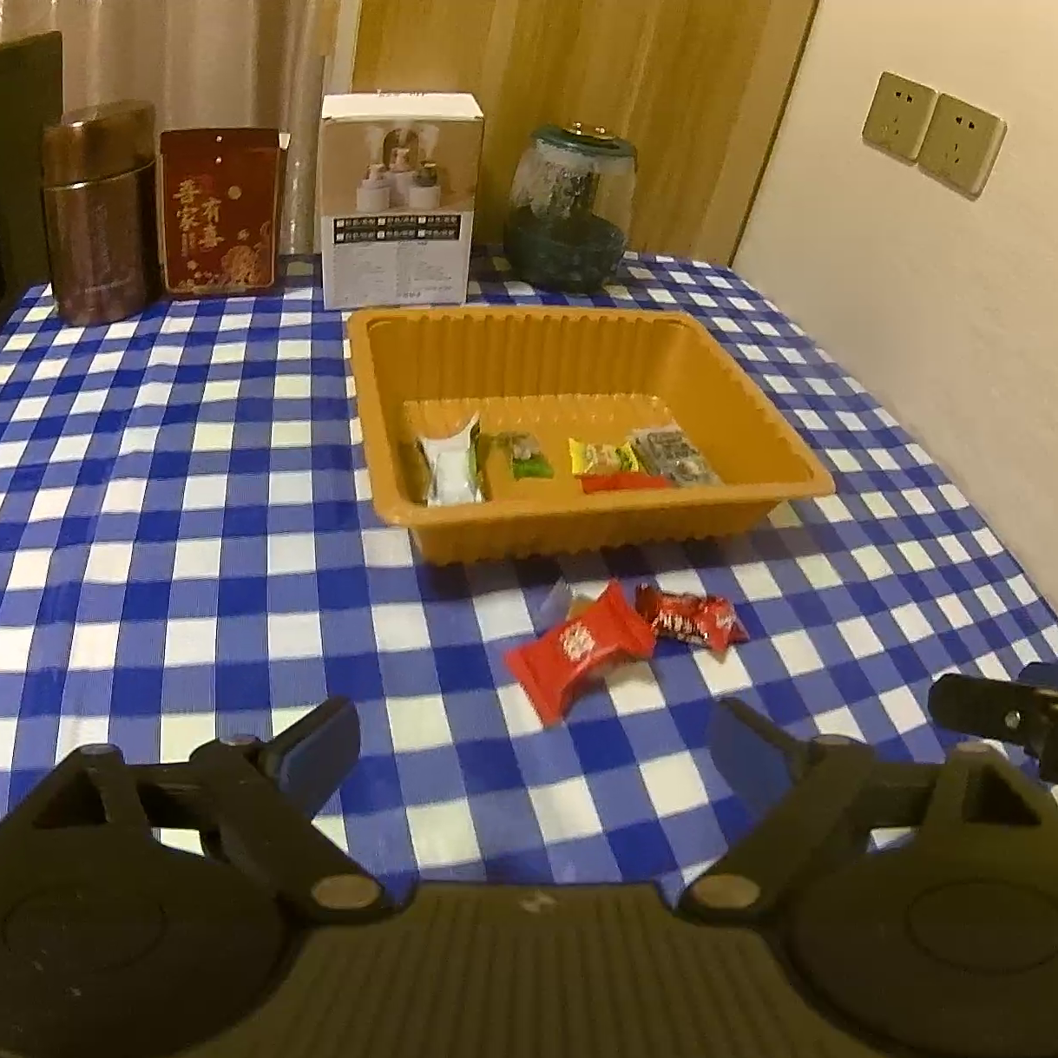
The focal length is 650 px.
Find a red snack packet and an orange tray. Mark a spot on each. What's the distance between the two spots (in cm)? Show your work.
Red snack packet: pixel (550, 664), depth ≈ 30.5 cm
Orange tray: pixel (555, 374), depth ≈ 47.9 cm
Offset across the image ≈ 18.7 cm
Depth offset = 47.9 − 30.5 = 17.4 cm
Straight-line distance = √(offset across the image² + depth offset²) = √(18.7² + 17.4²) = 25.5 cm
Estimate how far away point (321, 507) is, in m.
0.372
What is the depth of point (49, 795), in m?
0.066
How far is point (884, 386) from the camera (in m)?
0.594
